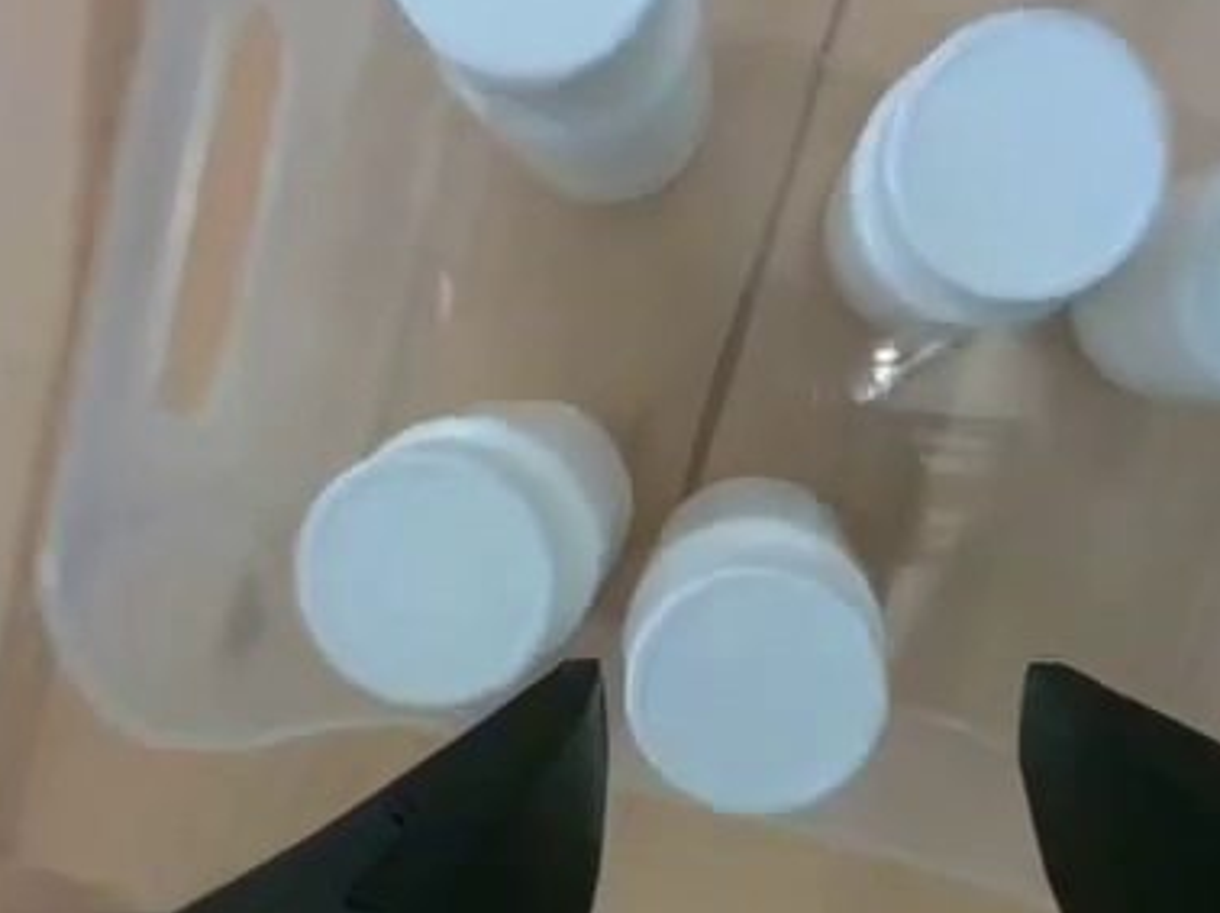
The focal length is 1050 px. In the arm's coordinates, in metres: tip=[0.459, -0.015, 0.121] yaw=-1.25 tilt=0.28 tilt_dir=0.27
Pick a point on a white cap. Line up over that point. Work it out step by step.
White cap: pixel (1024, 133)
Where the gripper would land: (799, 660)
Offset right in the picture: about 0.033 m
Offset up in the picture: about 0.070 m
Picture right, in the arm's axes = (cos(yaw), sin(yaw)) = (cos(-1.25), sin(-1.25)) = (0.315, -0.949)
Picture up, in the arm's axes = (-sin(yaw), cos(yaw)) = (0.949, 0.315)
Move = offset right * picture right + offset up * picture up = 0.033 * (0.315, -0.949) + 0.070 * (0.949, 0.315) = (0.077, -0.009) m
Goal = tip + move = (0.459, -0.015) + (0.077, -0.009) = (0.536, -0.024) m
Distance to move = sqrt(0.077^2 + (-0.009)^2) = 0.078 m
Lined up already (within 0.02 m)? 0.078 >= 0.02, so no
